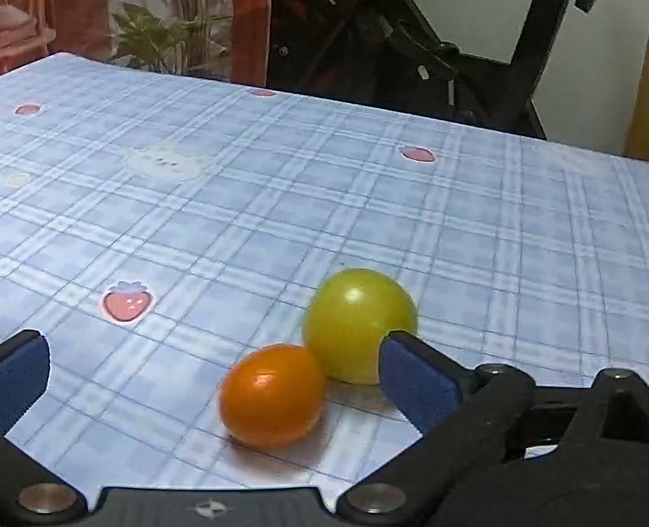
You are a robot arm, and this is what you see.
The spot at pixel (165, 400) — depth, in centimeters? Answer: 21.4
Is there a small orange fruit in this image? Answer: yep
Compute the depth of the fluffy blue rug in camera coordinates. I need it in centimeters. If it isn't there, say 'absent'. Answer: absent
